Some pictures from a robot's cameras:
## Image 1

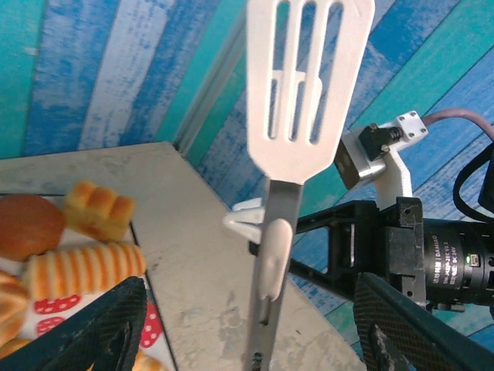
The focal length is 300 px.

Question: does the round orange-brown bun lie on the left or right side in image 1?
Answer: Left.

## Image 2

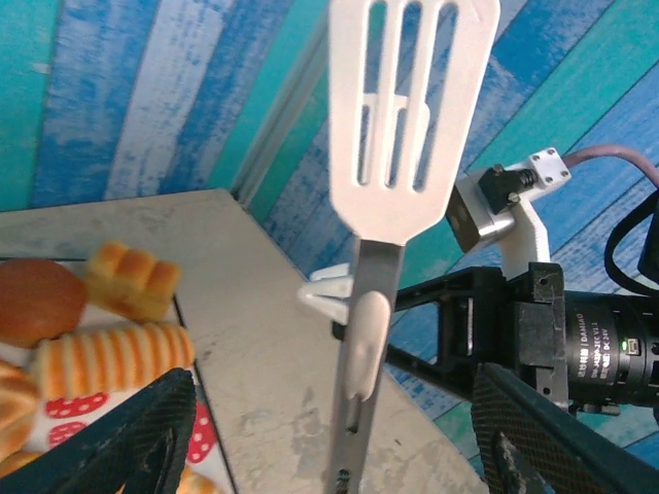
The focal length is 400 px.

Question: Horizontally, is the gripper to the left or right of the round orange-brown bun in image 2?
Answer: Right.

